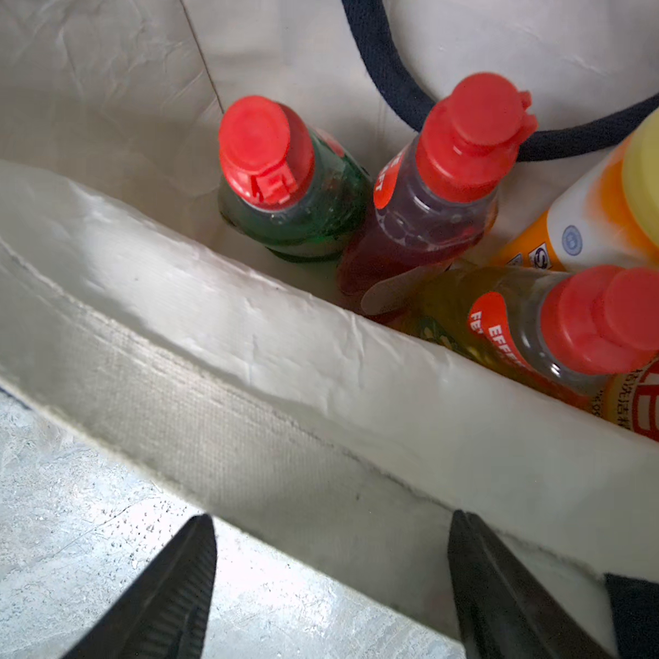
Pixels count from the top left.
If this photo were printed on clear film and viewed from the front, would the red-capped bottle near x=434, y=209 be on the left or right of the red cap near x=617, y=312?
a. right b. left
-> b
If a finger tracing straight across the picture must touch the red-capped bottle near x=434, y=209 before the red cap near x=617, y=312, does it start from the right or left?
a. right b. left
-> b
